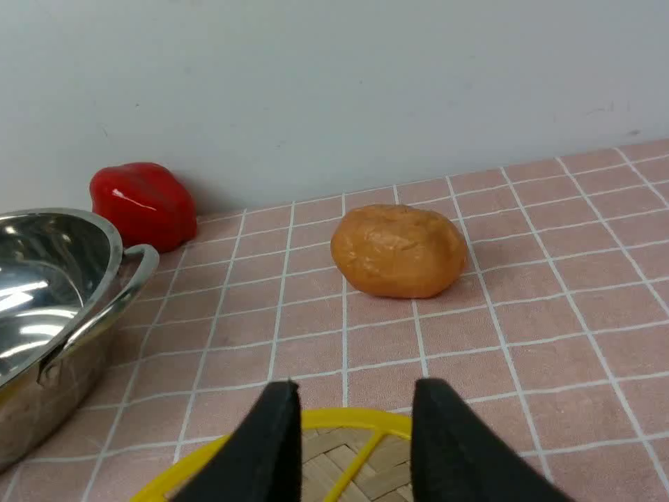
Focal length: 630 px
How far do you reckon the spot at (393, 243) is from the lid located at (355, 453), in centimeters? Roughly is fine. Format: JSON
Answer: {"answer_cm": 15}
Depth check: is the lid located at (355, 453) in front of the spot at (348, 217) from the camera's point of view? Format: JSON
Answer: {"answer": true}
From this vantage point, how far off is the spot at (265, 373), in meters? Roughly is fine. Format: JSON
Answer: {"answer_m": 0.37}
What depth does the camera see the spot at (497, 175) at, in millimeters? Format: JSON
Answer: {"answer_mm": 508}
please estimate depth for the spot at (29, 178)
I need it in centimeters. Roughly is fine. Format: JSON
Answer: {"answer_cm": 54}
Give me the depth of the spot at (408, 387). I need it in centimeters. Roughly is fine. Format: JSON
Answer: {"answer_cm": 33}
